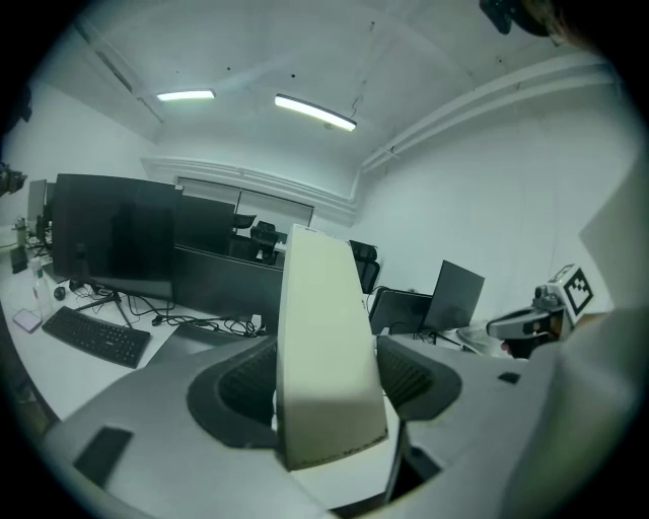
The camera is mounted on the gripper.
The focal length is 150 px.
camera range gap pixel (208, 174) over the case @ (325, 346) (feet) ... 8.5
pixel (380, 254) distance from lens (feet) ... 8.2
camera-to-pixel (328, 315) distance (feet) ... 0.3
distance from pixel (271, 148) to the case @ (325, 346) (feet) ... 12.6
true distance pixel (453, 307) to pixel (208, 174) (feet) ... 14.9
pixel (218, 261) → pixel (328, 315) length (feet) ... 1.8
